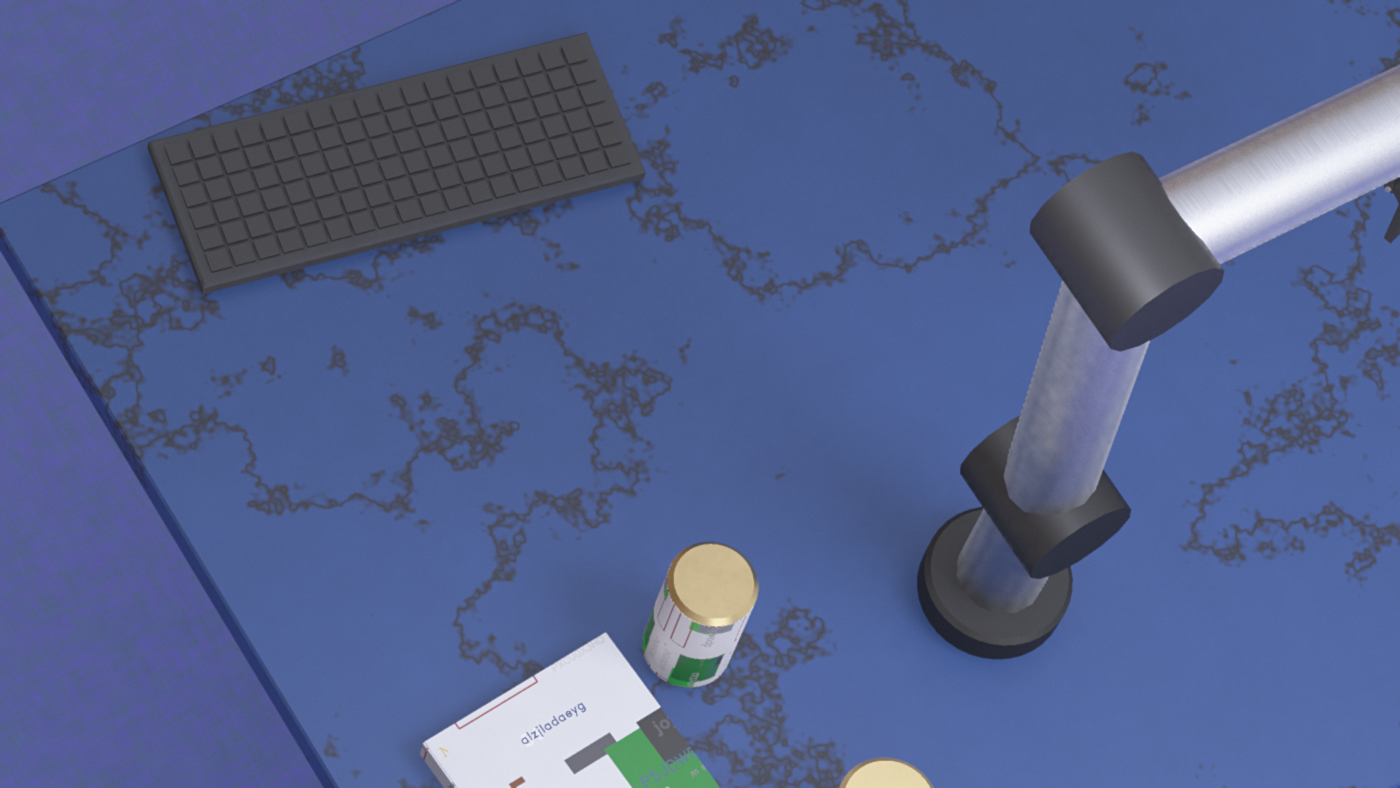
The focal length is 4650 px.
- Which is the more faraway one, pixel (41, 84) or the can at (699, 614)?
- pixel (41, 84)
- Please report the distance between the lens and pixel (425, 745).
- about 10.9 feet
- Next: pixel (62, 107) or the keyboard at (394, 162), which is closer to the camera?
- the keyboard at (394, 162)
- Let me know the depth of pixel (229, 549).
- about 11.1 feet
